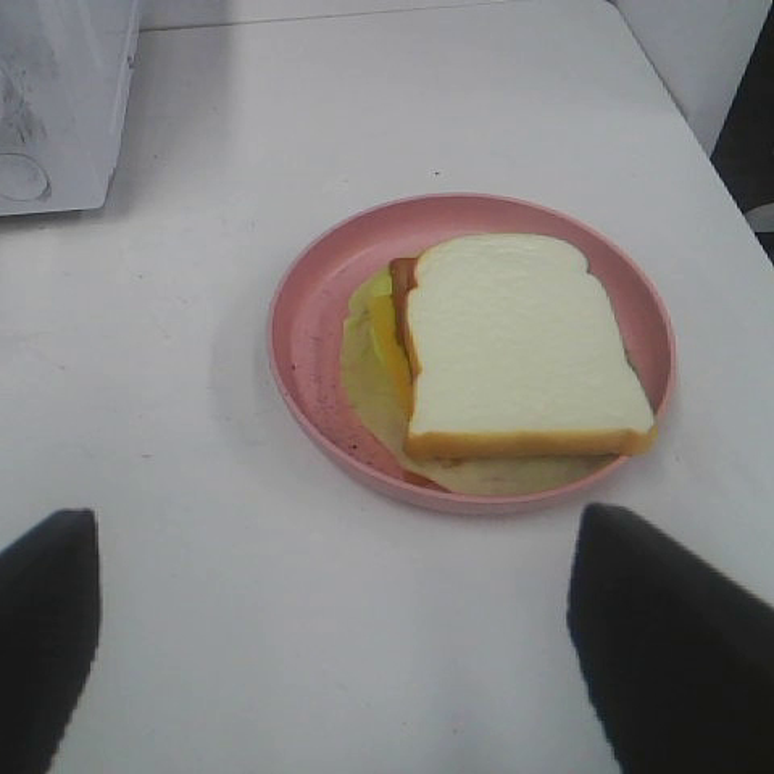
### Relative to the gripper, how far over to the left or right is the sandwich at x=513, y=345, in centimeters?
right by 9.1

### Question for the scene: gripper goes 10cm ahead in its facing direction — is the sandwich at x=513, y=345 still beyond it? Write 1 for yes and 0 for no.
1

